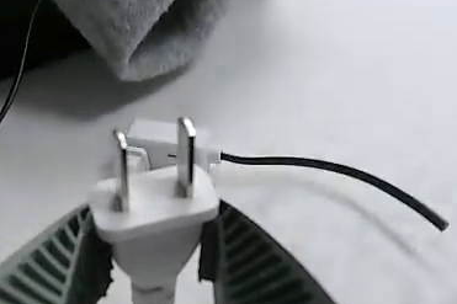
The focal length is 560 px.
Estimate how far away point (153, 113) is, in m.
0.35
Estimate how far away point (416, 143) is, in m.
0.31
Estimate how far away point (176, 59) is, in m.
0.37
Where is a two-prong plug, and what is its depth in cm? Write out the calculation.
Location: (152, 214)
Edges: (105, 240), (218, 201)
Size in the image = √((218 − 105)² + (240 − 201)²) = 120 px
Real size ≈ 2.4 cm
Distance = focal length × real size / size in the image = 560 × 2.4 / 120 = 11.2 cm
